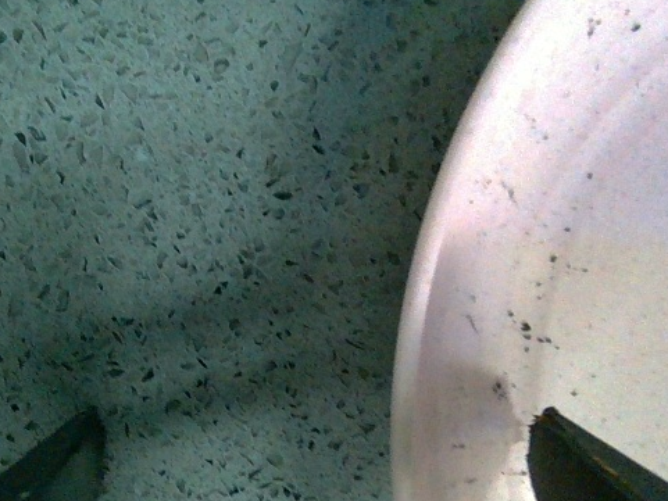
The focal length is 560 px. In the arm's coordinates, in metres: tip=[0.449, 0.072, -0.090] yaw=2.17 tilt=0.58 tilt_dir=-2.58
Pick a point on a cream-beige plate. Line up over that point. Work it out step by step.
Cream-beige plate: at (558, 290)
Going straight down, the gripper lands at: (308, 424)
Offset right in the image: about 0.047 m
Offset up in the image: about 0.027 m
Image right, in the arm's axes = (cos(yaw), sin(yaw)) = (cos(2.17), sin(2.17)) = (-0.564, 0.826)
Image up, in the arm's axes = (-sin(yaw), cos(yaw)) = (-0.826, -0.564)
Move = offset right * image right + offset up * image up = 0.047 * (-0.564, 0.826) + 0.027 * (-0.826, -0.564) = (-0.049, 0.024) m
Target = tip + move = (0.449, 0.072) + (-0.049, 0.024) = (0.400, 0.096) m
Distance to move = sqrt((-0.049)^2 + 0.024^2) = 0.055 m
Lined up before the move (within 0.02 m)? 0.055 >= 0.02, so no
